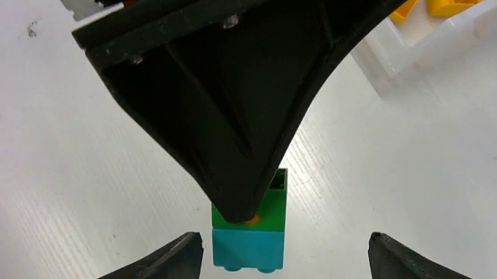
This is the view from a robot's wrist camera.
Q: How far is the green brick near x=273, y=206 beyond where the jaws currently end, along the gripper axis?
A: roughly 11 millimetres
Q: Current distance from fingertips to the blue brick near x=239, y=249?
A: roughly 21 millimetres
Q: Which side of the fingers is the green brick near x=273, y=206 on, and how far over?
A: left 4 millimetres
